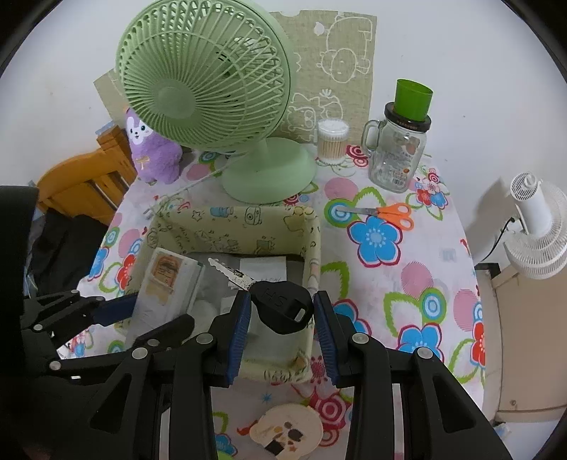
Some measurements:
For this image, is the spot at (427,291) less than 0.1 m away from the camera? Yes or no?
no
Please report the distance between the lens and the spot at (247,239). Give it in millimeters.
250 mm
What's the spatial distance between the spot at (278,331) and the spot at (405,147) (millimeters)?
292 mm
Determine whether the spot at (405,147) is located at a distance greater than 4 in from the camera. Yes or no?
yes
